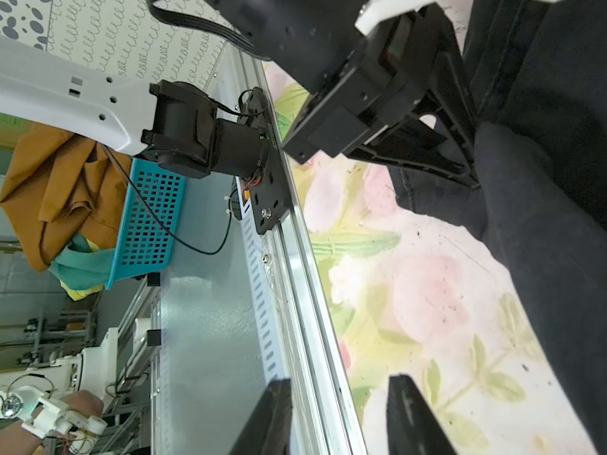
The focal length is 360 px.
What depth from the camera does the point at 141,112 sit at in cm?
36.5

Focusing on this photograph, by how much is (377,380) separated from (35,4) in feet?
2.176

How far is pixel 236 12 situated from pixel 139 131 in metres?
0.249

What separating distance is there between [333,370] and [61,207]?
0.562m

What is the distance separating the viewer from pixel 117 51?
63.2 cm

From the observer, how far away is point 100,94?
1.120 feet

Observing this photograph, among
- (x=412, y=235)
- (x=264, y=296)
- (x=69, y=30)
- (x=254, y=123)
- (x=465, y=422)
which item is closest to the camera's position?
(x=465, y=422)

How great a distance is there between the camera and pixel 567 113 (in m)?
0.173

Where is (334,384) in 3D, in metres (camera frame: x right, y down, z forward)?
(0.028, 0.122, 0.315)

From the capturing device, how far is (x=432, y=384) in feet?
0.778

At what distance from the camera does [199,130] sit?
0.404m

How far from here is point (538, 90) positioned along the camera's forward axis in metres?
0.186

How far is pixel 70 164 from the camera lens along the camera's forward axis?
0.652 m

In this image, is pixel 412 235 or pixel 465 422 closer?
pixel 465 422

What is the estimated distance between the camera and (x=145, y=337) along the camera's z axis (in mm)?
750

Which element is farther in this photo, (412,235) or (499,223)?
(412,235)

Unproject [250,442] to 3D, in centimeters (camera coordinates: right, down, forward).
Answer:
(-0.9, 3.7, 7.3)

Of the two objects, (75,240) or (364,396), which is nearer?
(364,396)

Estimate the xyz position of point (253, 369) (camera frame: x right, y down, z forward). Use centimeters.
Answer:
(-5.4, 14.8, 43.1)

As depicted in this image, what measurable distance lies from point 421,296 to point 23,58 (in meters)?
0.360

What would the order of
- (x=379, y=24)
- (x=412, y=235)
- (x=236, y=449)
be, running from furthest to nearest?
(x=412, y=235) > (x=379, y=24) > (x=236, y=449)

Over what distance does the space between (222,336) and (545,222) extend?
451 mm

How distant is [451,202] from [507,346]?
82 millimetres
